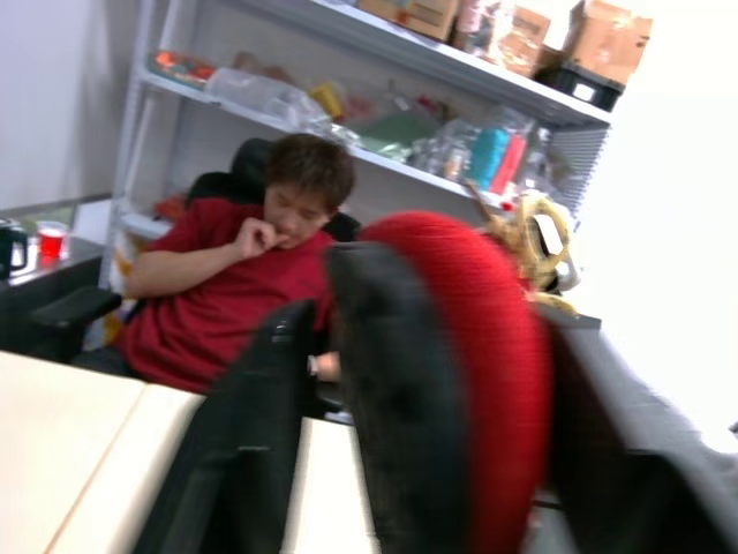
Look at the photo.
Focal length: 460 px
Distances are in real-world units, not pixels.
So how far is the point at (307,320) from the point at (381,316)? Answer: 0.1 feet
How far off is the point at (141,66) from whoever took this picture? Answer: 4.3 feet
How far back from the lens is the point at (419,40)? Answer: 4.3 feet
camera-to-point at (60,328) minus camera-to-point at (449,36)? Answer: -1.8 feet
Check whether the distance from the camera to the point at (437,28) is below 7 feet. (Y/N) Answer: Y
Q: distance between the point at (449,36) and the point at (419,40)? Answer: 0.4 feet
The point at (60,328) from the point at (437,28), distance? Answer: 4.0 feet
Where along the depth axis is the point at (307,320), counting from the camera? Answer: 0.3 feet
